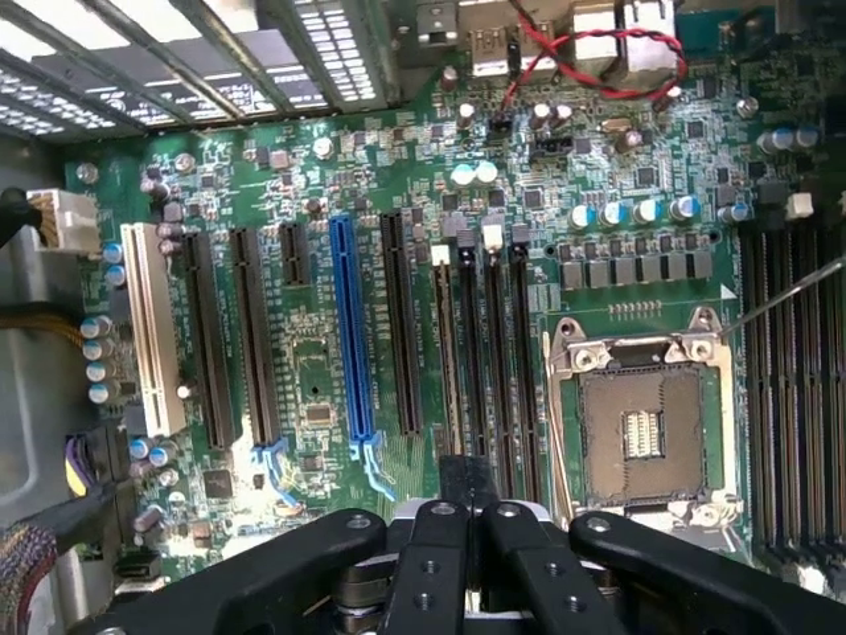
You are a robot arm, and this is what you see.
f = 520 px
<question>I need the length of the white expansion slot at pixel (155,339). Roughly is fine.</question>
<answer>8 centimetres</answer>
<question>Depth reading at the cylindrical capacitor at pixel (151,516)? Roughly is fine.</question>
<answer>22 centimetres</answer>
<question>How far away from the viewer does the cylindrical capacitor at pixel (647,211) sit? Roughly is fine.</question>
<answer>20 centimetres</answer>
